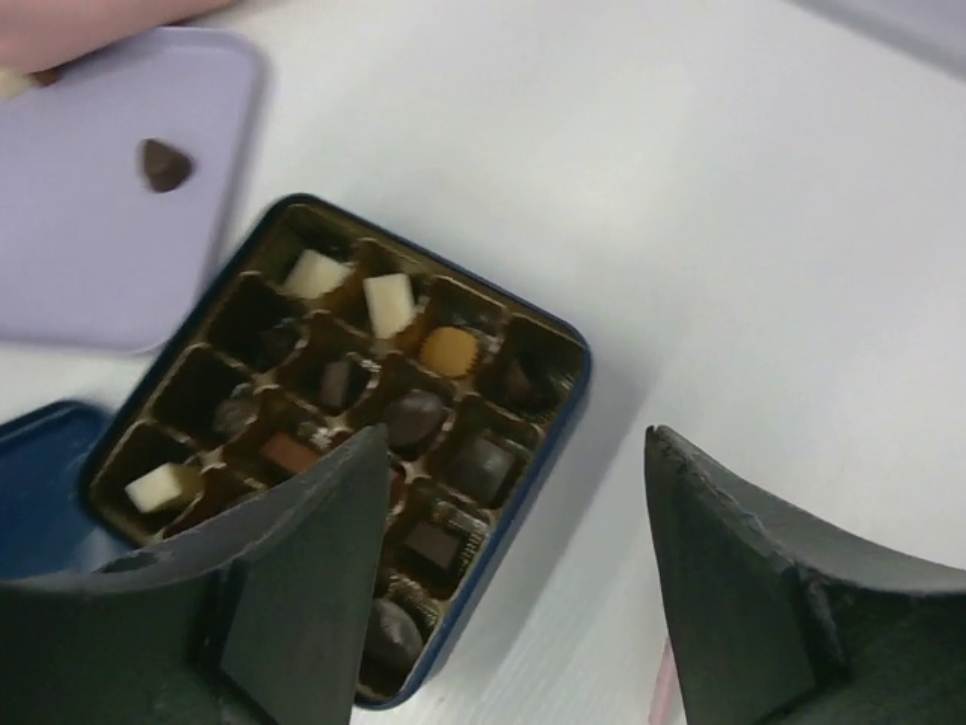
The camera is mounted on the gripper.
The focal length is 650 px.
The along-axis distance from the fingertips to the lilac tray @ (43, 252) works out to 22cm.
The side offset from the fingertips to the lilac tray @ (43, 252) works out to 29cm to the left.
